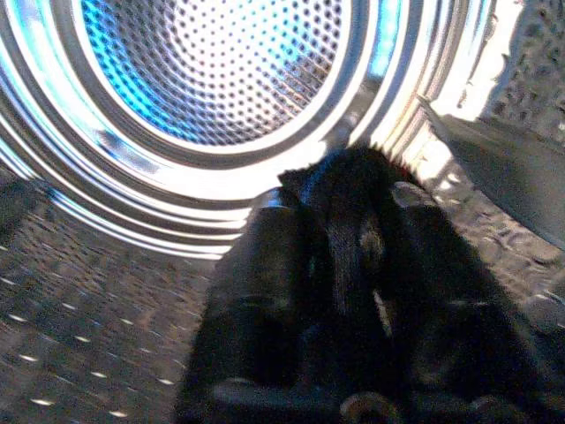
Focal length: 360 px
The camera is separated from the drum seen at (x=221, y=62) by 44 centimetres.
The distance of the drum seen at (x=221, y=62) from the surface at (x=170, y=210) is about 20 centimetres.
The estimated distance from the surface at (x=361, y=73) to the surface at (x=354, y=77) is 1 centimetre.
